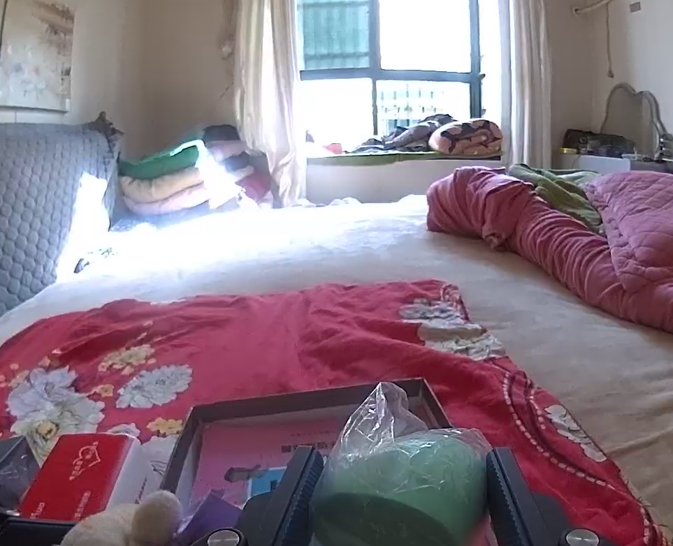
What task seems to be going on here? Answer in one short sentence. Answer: A gripper seems to be picking up or placing a plastic-wrapped green item near an open box on a bed.
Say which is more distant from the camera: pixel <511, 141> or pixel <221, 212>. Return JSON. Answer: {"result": "pixel <511, 141>"}
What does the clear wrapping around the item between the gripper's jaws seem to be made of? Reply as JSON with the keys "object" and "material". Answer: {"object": "clear wrapping", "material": "plastic"}
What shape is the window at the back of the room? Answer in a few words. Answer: Rectangular, divided into panes
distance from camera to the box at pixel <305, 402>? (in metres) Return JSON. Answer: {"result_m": 0.39}
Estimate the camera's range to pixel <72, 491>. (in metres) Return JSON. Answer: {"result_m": 0.20}
